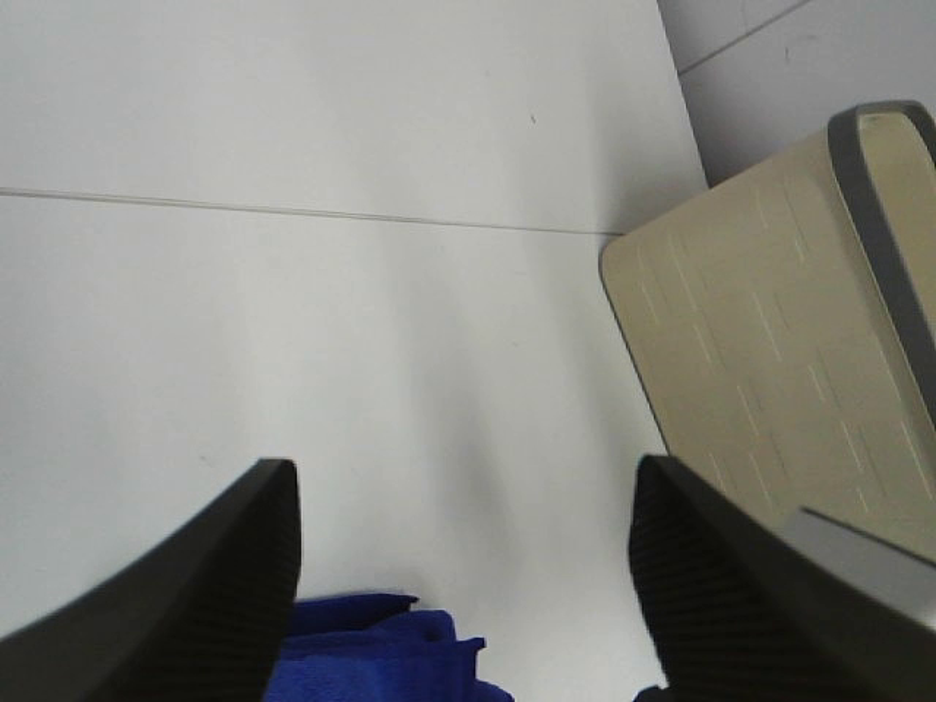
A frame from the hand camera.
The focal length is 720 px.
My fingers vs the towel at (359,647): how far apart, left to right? 4.9 centimetres left, approximately.
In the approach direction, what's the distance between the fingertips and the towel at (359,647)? 17.3 centimetres in the pointing direction.
